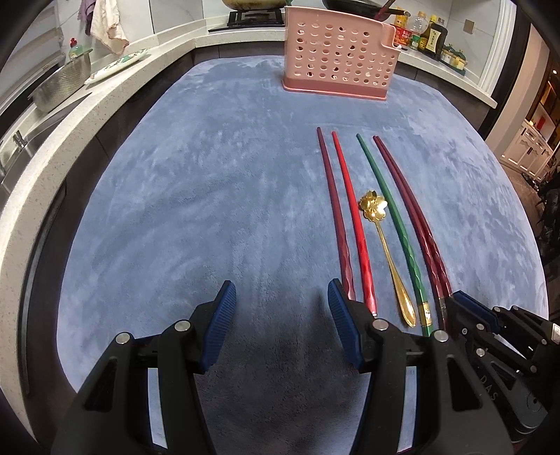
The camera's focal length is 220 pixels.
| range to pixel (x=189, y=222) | 17.2 centimetres |
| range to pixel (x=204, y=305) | 9.1 centimetres |
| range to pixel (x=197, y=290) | 14.4 centimetres |
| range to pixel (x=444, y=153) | 24.0 centimetres |
